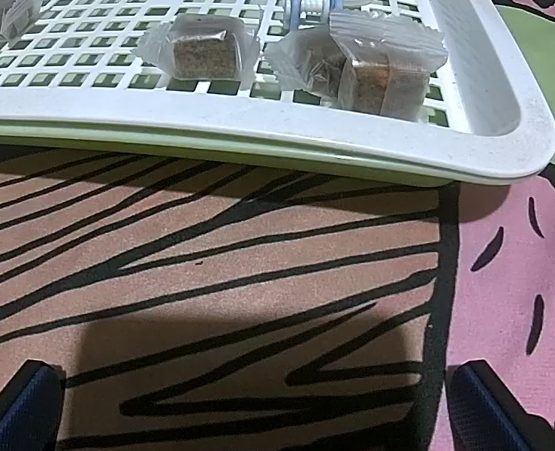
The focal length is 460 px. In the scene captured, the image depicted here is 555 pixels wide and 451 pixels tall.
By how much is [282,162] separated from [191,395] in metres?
0.074

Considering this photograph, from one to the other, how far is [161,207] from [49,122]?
4.6cm

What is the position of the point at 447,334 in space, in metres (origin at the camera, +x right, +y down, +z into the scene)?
(0.049, 0.031, 0.124)

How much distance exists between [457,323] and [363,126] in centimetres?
6.2

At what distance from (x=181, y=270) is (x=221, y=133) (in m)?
0.043

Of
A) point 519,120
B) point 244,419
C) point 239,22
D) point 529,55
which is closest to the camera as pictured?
point 244,419

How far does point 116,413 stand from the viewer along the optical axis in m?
0.106

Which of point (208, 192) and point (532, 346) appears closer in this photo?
point (532, 346)

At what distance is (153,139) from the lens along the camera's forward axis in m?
0.121

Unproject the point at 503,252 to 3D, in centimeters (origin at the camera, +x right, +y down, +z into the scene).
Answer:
(7.6, 0.9, 14.1)

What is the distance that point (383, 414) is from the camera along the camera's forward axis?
10.9cm

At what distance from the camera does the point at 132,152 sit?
0.161 metres

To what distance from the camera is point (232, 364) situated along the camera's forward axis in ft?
0.382

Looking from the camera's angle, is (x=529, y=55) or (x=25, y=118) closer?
(x=25, y=118)

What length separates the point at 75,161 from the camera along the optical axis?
0.158 meters

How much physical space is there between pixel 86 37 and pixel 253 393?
17.5cm

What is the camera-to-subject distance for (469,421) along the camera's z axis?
0.318 feet

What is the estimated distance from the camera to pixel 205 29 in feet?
0.512

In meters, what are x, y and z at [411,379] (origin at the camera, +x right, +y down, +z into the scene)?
(0.036, 0.041, 0.115)

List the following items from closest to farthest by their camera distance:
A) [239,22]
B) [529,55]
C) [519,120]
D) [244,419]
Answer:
1. [244,419]
2. [519,120]
3. [239,22]
4. [529,55]

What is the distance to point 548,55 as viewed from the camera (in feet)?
0.744

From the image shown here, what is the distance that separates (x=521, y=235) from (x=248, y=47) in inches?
4.79
